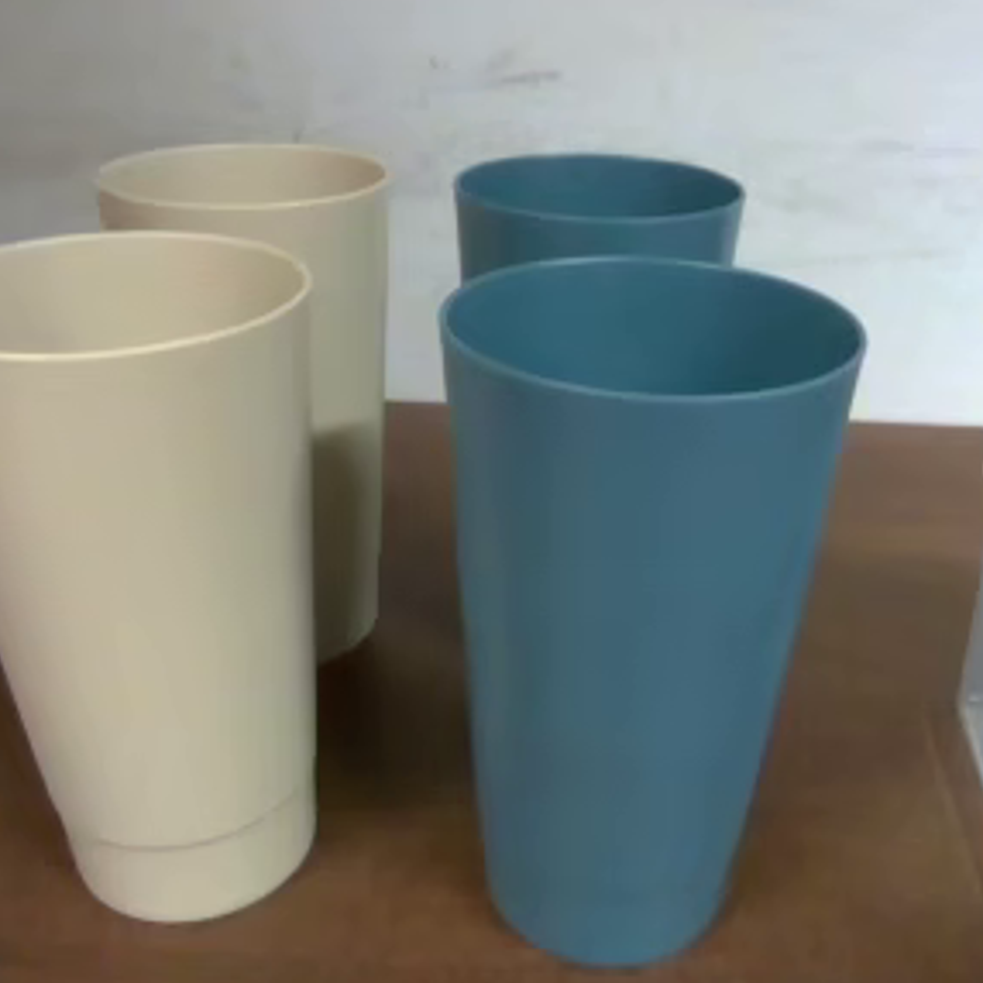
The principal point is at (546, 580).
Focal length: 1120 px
How many metres is the blue cup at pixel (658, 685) from the camera along each axis? The axes are x right, y up, z backward; give signed x, y, z.
(0.025, -0.023, -0.239)
